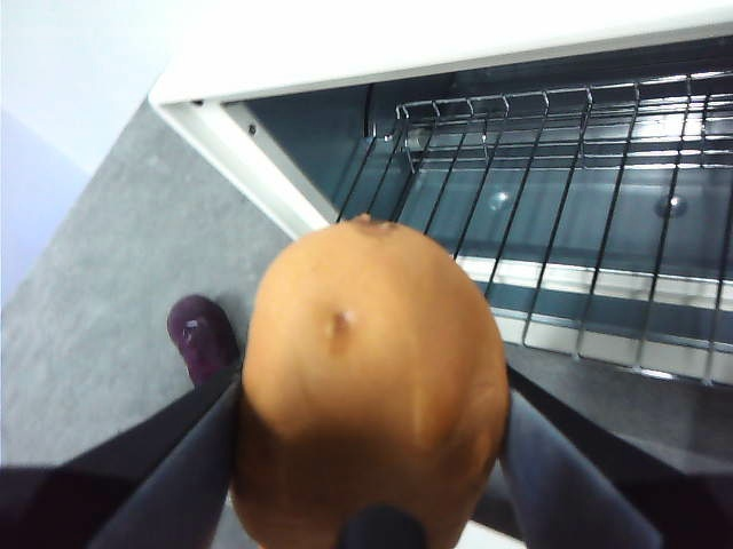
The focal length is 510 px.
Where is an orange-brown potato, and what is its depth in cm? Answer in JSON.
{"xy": [375, 400], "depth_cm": 9.0}
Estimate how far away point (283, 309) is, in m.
0.10
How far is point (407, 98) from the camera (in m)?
0.35
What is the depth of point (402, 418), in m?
0.09
